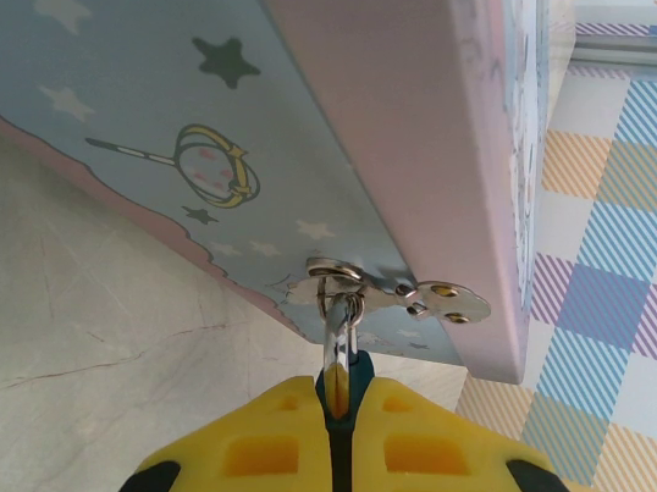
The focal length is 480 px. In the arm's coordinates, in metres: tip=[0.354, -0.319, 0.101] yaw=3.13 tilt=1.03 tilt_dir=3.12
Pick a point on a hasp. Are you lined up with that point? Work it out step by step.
Hasp: pixel (387, 289)
Going straight down, the gripper lands at: (91, 293)
Offset right in the picture ≈ 0.016 m
Offset up in the picture ≈ 0.018 m
Picture right, in the arm's axes = (cos(yaw), sin(yaw)) = (cos(3.13), sin(3.13)) = (-1.000, 0.012)
Picture up, in the arm's axes = (-sin(yaw), cos(yaw)) = (-0.012, -1.000)
Move = offset right * picture right + offset up * picture up = 0.016 * (-1.000, 0.012) + 0.018 * (-0.012, -1.000) = (-0.016, -0.018) m
New position = tip + move = (0.354, -0.319) + (-0.016, -0.018) = (0.338, -0.337) m
Length of the move = sqrt((-0.016)^2 + (-0.018)^2) = 0.024 m
Lined up (within 0.02 m)? 0.024 >= 0.02, so no
